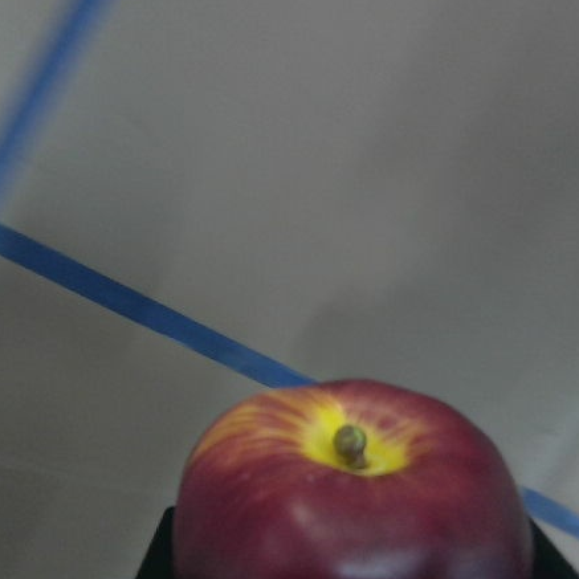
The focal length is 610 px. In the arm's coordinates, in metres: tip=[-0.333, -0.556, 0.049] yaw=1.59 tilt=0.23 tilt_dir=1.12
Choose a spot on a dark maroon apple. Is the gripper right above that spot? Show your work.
Dark maroon apple: at (347, 501)
Going straight down, the gripper lands at: (295, 436)
Gap right in the picture ~ -0.008 m, after correcting for the viewing angle (in raw pixels, the point is right of the landing spot)
Gap up in the picture ~ 0.028 m, after correcting for the viewing angle (in raw pixels, the point is below the landing spot)
Picture right, in the arm's axes = (cos(yaw), sin(yaw)) = (cos(1.59), sin(1.59)) = (-0.019, 1.000)
Picture up, in the arm's axes = (-sin(yaw), cos(yaw)) = (-1.000, -0.019)
Move = gap right * picture right + gap up * picture up = -0.008 * (-0.019, 1.000) + 0.028 * (-1.000, -0.019) = (-0.028, -0.009) m
New position = tip + move = (-0.333, -0.556) + (-0.028, -0.009) = (-0.361, -0.565) m
Distance to move = sqrt((-0.028)**2 + (-0.009)**2) = 0.029 m
Lined up (within 0.02 m)? 0.029 >= 0.02, so no
